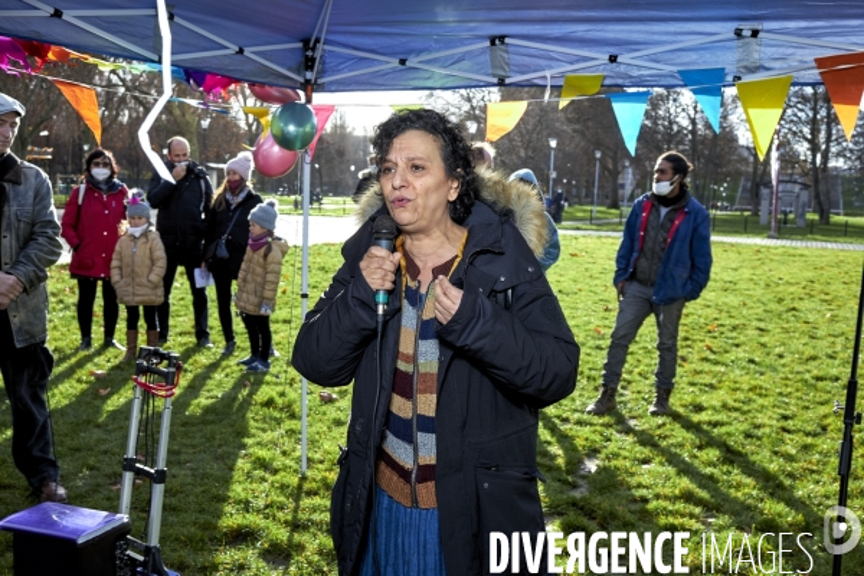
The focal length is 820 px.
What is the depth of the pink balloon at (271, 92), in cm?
601.6
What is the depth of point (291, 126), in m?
4.883
